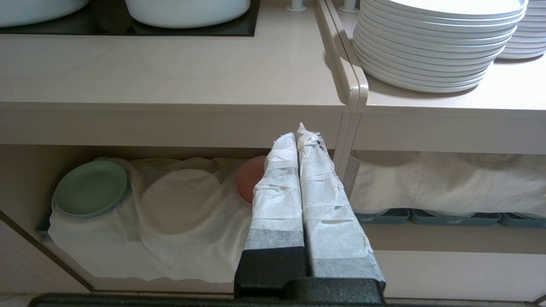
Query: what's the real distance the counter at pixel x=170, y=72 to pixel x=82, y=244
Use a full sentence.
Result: distance from the counter at pixel x=170, y=72 to pixel x=82, y=244 is roughly 60.6 centimeters
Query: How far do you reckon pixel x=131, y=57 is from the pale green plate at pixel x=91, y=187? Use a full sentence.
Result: distance from pixel x=131, y=57 to the pale green plate at pixel x=91, y=187 is roughly 49.7 centimeters
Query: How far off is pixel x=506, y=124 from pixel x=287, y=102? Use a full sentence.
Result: The 3D distance between pixel x=287, y=102 and pixel x=506, y=124 comes to 36.4 centimeters.
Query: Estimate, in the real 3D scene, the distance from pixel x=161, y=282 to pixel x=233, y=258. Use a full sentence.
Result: Pixel x=233, y=258 lies at a distance from pixel x=161, y=282 of about 34.2 centimeters.
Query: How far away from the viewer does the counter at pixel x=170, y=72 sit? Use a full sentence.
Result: The counter at pixel x=170, y=72 lies at roughly 49.3 centimeters from the camera.
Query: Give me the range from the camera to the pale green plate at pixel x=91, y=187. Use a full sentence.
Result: The camera's distance to the pale green plate at pixel x=91, y=187 comes out to 82.6 centimeters.
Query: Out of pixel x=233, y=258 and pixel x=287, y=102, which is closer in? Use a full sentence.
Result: In the depth comparison of pixel x=233, y=258 and pixel x=287, y=102, the closer one is pixel x=287, y=102.
